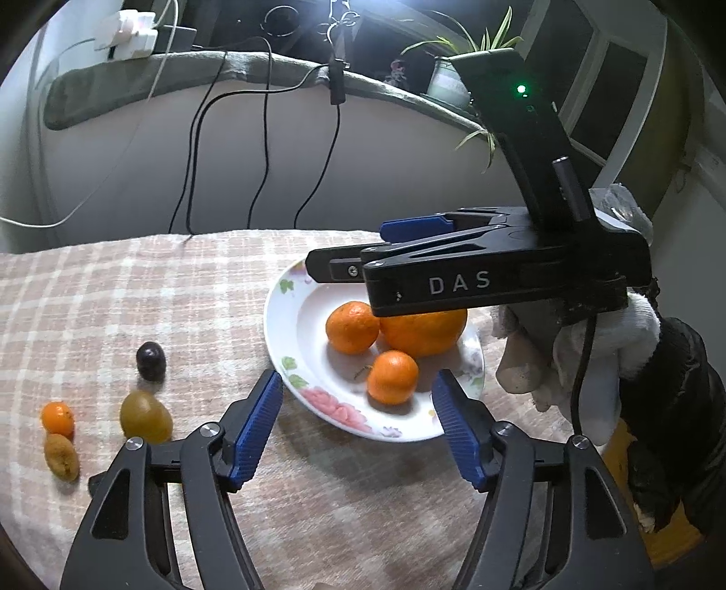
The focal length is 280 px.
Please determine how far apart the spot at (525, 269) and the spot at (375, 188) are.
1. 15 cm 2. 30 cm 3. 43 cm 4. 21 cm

3

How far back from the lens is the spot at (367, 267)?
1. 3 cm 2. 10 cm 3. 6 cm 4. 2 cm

2

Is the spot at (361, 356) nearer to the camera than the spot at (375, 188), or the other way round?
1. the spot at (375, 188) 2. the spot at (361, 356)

2

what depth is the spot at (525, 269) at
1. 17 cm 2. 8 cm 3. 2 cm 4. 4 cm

2

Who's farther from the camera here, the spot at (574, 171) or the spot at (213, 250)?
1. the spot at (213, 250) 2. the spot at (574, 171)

1

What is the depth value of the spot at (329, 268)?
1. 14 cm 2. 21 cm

1

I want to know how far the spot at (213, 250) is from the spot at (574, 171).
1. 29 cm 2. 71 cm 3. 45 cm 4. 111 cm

1

